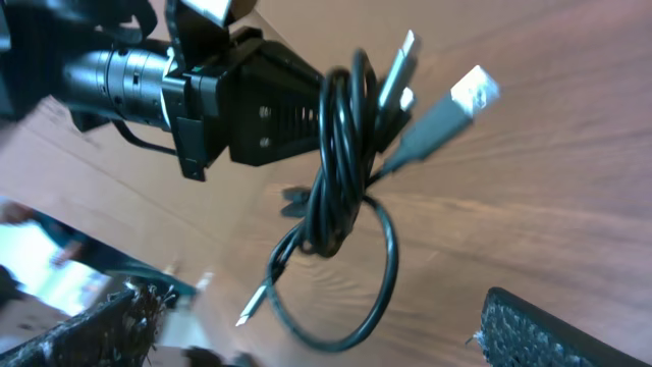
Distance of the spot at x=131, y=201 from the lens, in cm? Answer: Depth: 85.1 centimeters.
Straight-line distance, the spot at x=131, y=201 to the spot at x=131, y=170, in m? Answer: About 0.079 meters apart.
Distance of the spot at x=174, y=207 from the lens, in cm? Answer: The camera is 90.3 centimeters from the spot at x=174, y=207.
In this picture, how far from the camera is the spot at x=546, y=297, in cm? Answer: Its depth is about 31.5 centimeters.
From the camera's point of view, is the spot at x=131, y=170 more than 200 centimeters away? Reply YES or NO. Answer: NO
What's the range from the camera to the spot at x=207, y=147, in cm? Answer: Its depth is about 17.7 centimeters.
